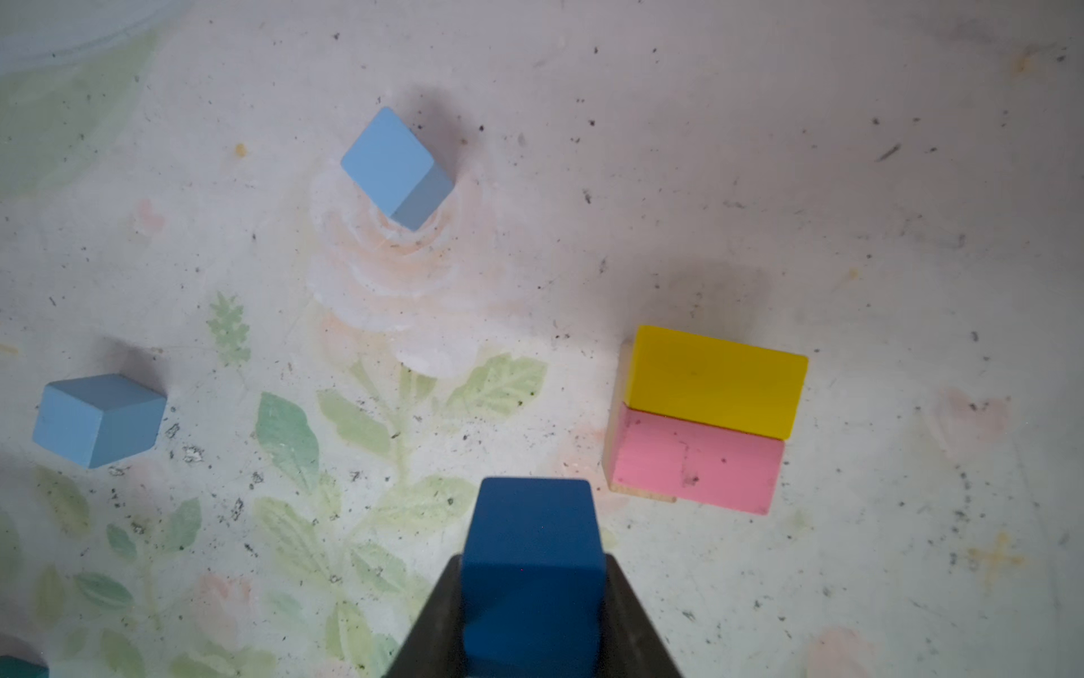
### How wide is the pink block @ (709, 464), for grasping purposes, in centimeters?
Approximately 3cm.

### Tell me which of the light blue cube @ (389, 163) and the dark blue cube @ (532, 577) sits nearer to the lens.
The dark blue cube.

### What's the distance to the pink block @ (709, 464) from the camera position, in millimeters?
Approximately 142mm.

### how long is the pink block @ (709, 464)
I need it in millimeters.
Approximately 61mm.

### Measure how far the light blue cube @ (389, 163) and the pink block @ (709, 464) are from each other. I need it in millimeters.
Approximately 167mm.

